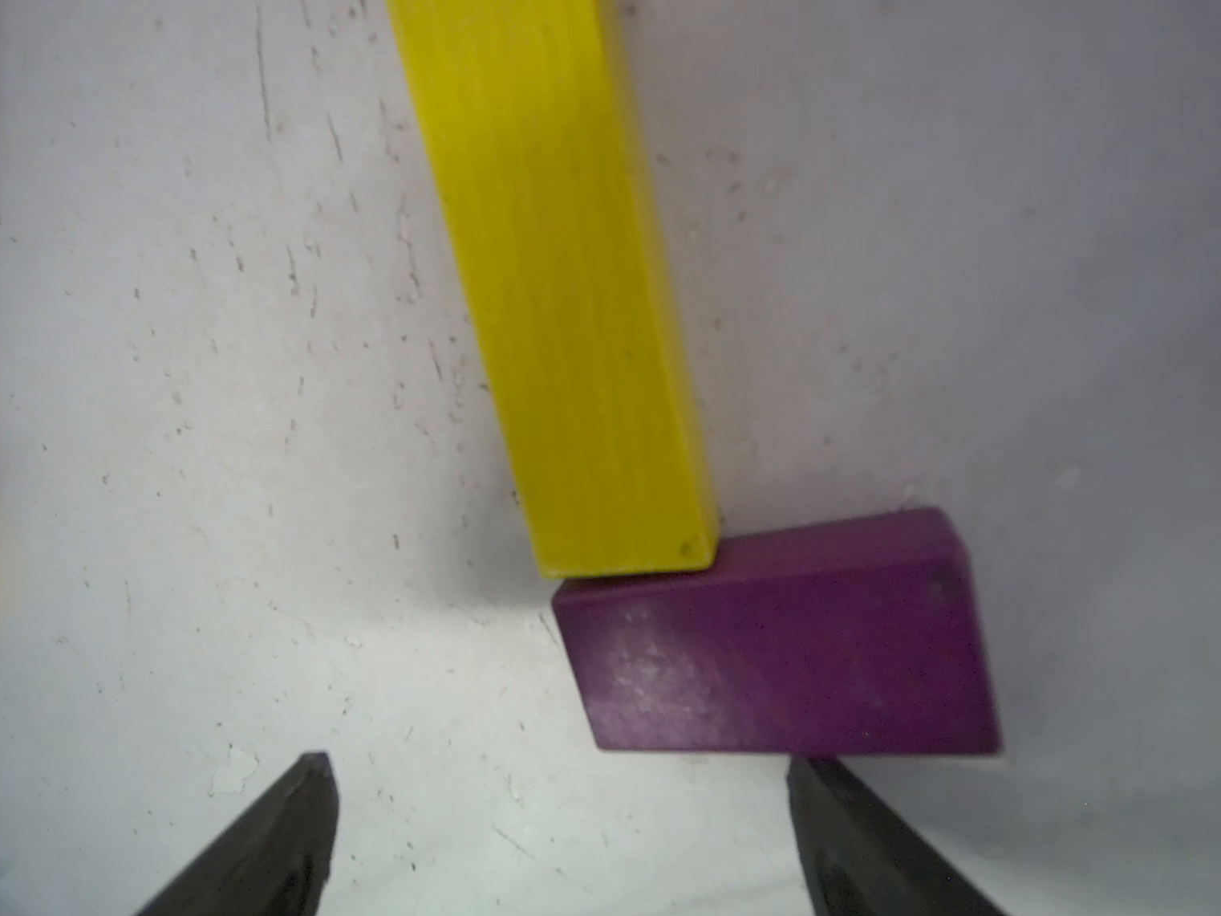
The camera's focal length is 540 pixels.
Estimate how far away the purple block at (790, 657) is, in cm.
7.8
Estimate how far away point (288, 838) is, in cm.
8.1
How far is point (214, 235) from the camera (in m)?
0.119
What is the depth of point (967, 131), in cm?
6.6
